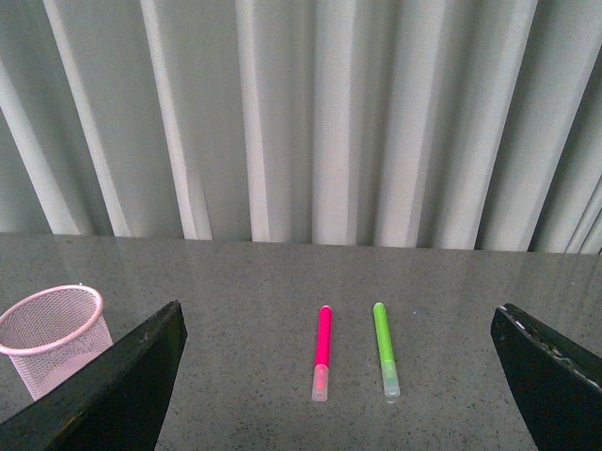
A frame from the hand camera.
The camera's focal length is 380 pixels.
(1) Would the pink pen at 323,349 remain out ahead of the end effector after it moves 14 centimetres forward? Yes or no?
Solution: yes
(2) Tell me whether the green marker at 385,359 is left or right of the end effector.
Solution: Easy: right.
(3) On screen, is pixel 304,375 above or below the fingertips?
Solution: In the image, pixel 304,375 is below the fingertips.
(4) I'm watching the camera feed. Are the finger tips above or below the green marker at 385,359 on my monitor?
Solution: The finger tips appear above the green marker at 385,359 in the frame.
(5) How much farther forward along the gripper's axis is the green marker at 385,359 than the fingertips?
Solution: 8.4 inches forward.
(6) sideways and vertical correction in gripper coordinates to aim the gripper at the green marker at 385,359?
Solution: It's 3.3 inches right and 10.4 inches down in the gripper's frame.
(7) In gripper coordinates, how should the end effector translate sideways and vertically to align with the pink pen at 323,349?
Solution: The alignment correction needed for the pink pen at 323,349 in the gripper frame is 0.6 inches right and 10.3 inches down.
